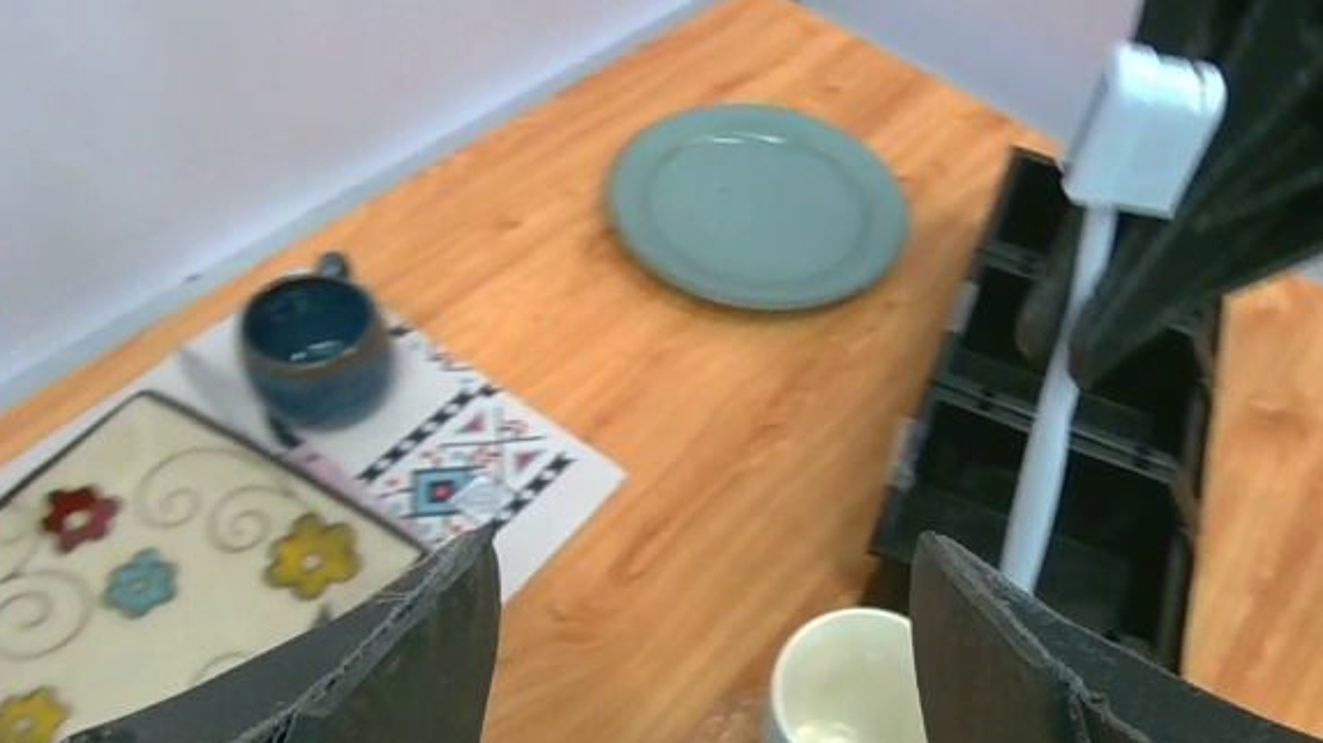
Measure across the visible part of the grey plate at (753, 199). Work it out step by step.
Real size ≈ 21.7 cm
Edges: (610, 207), (903, 207)
Apparent size = 903 - 610 = 293 px
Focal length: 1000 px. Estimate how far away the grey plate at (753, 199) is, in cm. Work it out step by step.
Depth = focal length · real size / apparent size = 1000 · 21.7 / 293 = 74.1 cm
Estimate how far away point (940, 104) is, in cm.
85.8
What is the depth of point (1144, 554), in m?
0.580
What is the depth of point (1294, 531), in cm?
62.3
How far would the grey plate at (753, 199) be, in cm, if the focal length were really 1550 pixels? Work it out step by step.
Depth = focal length · real size / apparent size = 1550 · 21.7 / 293 = 114.8 cm
